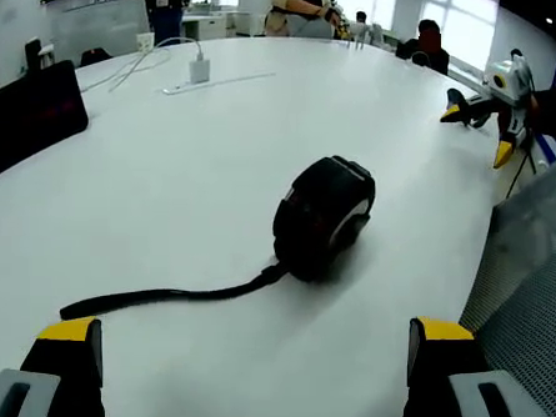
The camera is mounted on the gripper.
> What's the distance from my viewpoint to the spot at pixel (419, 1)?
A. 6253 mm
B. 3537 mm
B. 3537 mm
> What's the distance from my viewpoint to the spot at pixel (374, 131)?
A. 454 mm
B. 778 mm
A. 454 mm
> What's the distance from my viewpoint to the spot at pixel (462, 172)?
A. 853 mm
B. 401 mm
B. 401 mm
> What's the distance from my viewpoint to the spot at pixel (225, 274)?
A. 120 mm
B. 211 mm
B. 211 mm
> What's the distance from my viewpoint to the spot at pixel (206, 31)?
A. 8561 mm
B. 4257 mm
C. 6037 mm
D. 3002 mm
D. 3002 mm
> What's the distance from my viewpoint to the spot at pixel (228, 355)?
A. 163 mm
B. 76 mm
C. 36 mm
A. 163 mm
